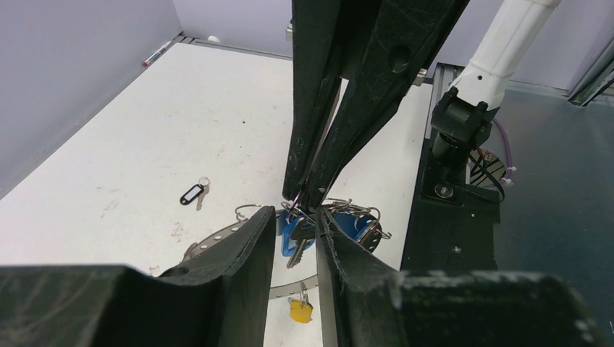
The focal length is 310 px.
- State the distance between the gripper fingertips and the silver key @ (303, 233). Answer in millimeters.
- Approximately 17mm
